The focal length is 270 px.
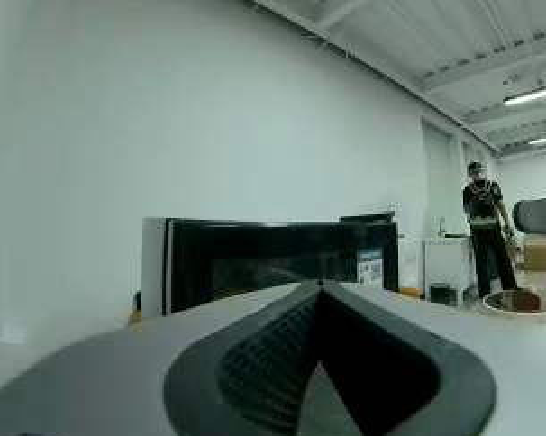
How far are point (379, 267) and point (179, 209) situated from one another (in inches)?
55.11

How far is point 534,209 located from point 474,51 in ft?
11.323

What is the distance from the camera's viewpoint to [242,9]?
174.9 centimetres

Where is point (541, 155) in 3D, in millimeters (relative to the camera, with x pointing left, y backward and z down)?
(-5636, -4002, -962)

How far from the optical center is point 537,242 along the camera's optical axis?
133.32 inches

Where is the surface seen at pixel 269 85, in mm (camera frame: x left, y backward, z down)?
(49, -1932, -1017)

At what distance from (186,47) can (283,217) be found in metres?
1.386

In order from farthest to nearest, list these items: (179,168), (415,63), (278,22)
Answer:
(415,63), (278,22), (179,168)

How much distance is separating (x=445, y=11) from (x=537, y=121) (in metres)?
3.984

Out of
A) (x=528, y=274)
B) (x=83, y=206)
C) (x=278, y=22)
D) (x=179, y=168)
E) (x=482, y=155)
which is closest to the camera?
(x=83, y=206)

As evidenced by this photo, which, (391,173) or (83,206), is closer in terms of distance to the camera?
(83,206)

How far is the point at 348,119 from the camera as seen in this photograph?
2.420 m

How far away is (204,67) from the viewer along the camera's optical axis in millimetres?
1643

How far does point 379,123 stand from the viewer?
270.4 cm

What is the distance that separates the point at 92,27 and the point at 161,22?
0.444 meters

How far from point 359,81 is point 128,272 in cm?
265.0

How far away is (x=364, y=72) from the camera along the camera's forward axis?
2.570 metres

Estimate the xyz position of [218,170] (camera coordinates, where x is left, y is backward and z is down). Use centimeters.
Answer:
(35.6, -175.7, -30.2)

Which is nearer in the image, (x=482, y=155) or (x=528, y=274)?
(x=528, y=274)

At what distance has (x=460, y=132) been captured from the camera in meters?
3.963

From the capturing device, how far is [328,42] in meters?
2.163

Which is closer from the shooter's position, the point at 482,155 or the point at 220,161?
the point at 220,161

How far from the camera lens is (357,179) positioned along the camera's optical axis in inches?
98.01
